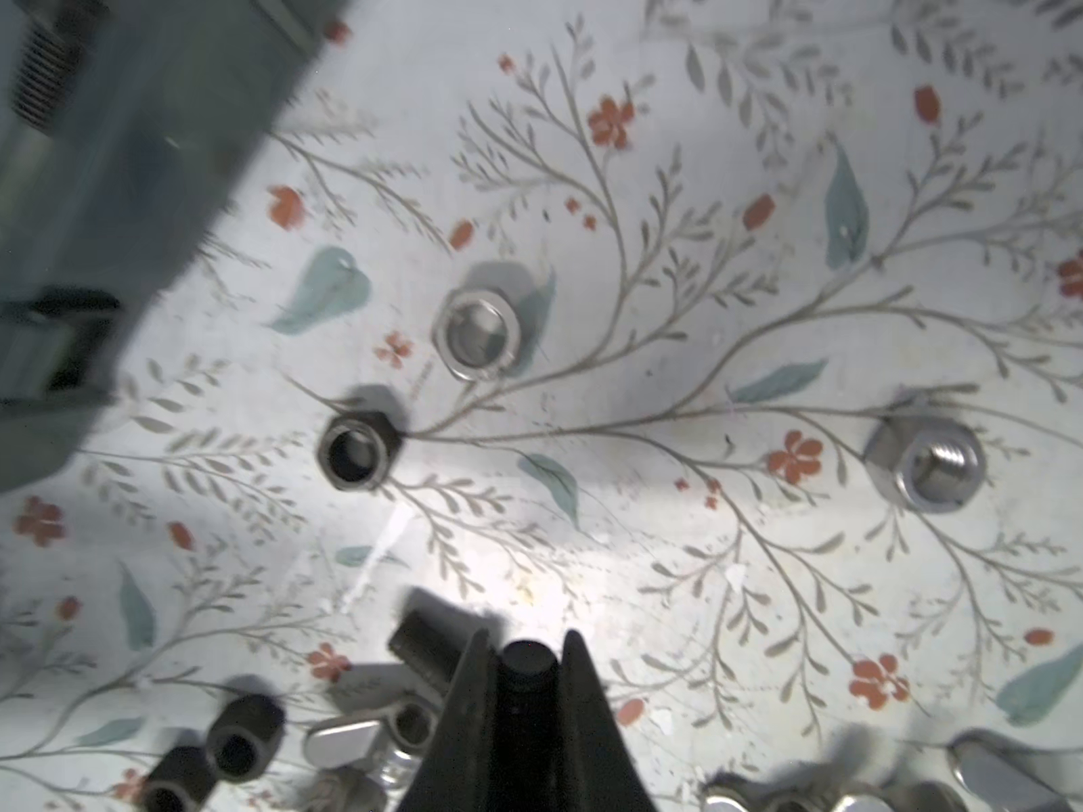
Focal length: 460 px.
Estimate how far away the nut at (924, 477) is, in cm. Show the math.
True size ~ 2.5 cm
Edges: (924, 416), (924, 512)
Size in the image = 512 - 416 = 96 px
Depth = focal length * true size / size in the image = 460 * 2.5 / 96 = 12.0 cm
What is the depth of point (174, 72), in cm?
9.4
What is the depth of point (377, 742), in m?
0.140
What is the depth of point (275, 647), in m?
0.154
